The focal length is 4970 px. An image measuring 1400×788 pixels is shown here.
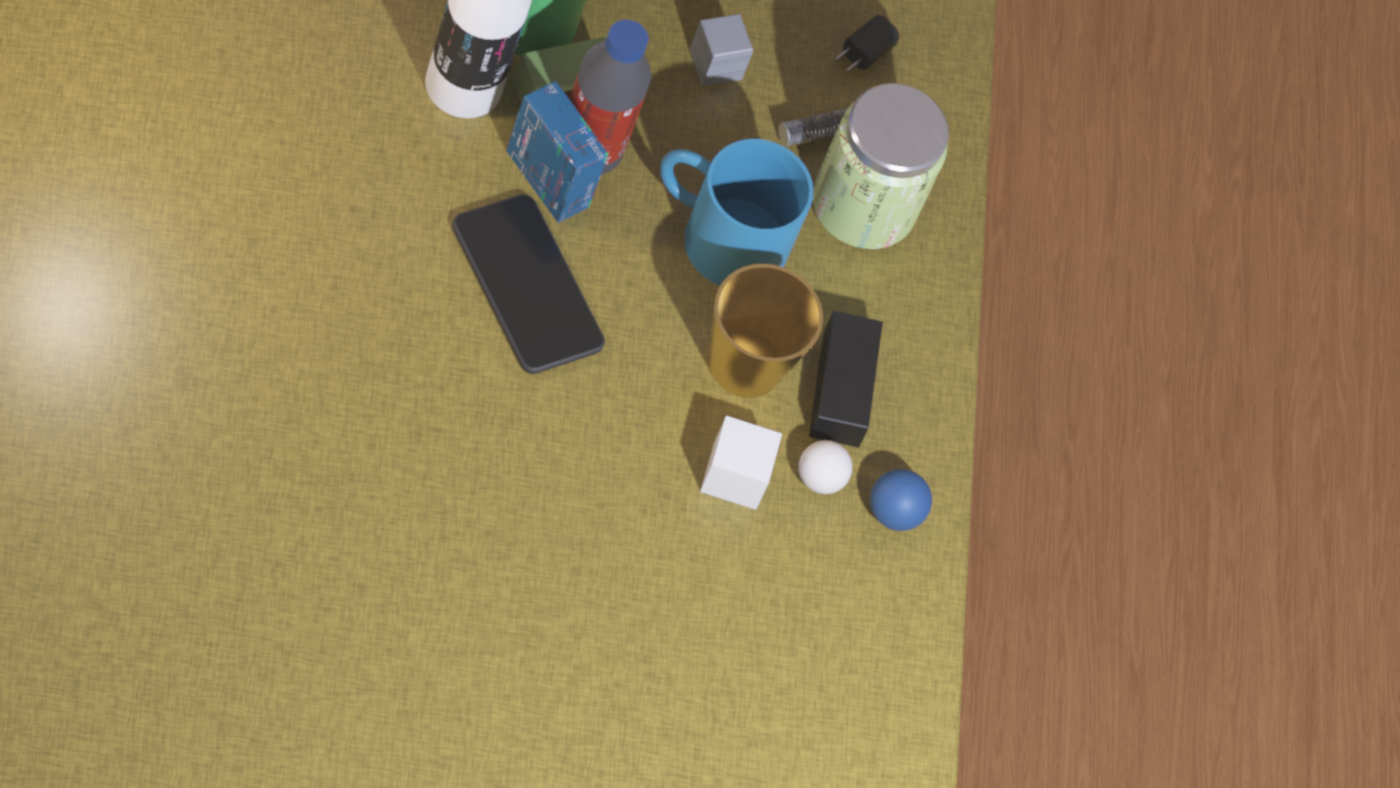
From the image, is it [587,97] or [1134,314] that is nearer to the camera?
[587,97]

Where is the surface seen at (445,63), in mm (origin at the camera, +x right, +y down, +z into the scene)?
(-193, -250, 3765)

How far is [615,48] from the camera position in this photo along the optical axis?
3681 millimetres

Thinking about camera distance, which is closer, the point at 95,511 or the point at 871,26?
the point at 95,511

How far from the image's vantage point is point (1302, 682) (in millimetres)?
4604

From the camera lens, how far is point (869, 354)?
3.749 metres

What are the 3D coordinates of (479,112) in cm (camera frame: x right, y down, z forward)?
(-16.9, -21.6, 381.2)

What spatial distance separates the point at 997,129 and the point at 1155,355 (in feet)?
0.908

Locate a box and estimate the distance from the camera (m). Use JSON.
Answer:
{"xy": [846, 379], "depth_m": 3.734}

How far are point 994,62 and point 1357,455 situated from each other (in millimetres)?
526

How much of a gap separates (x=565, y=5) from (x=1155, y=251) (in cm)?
115.1

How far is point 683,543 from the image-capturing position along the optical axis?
144.90 inches

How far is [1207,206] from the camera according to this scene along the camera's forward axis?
483.0 cm

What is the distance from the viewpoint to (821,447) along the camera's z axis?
3.699 metres

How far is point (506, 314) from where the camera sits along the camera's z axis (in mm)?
3732

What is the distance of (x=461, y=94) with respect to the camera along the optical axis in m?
3.786

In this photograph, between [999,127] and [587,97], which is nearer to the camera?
[587,97]

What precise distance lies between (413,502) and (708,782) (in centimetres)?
30.1
